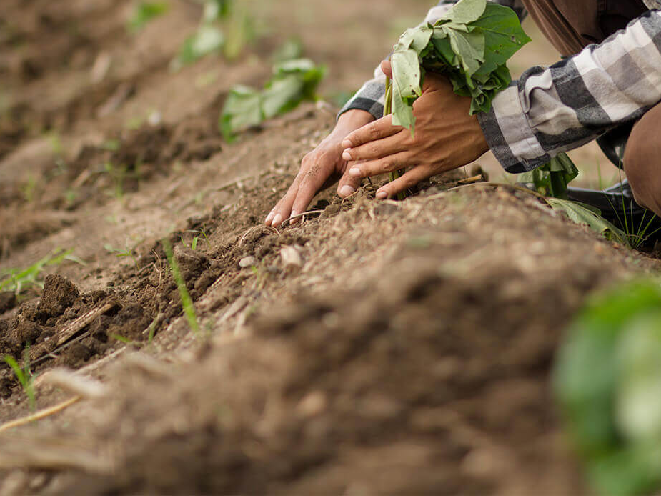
<question>Determine the distance from the black boot @ (651, 225) to the small green sprout @ (181, 288). A rough figure will do.</question>
<answer>about 2 feet</answer>
